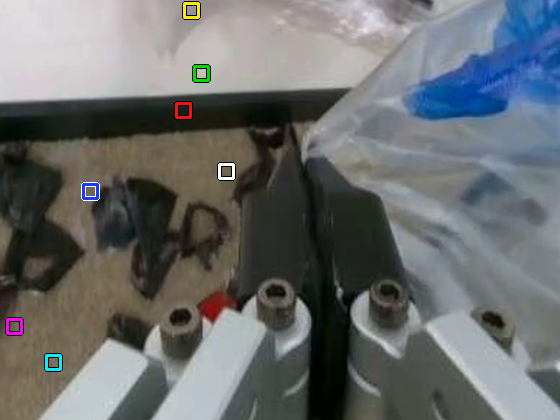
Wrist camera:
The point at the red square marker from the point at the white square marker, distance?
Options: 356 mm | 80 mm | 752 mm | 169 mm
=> 80 mm
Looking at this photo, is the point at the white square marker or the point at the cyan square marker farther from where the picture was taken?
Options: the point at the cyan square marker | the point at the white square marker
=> the point at the white square marker
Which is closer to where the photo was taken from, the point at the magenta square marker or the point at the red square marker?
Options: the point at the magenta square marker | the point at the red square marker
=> the point at the magenta square marker
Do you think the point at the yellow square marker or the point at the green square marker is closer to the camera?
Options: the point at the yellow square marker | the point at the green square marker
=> the point at the yellow square marker
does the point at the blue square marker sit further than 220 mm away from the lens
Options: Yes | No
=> Yes
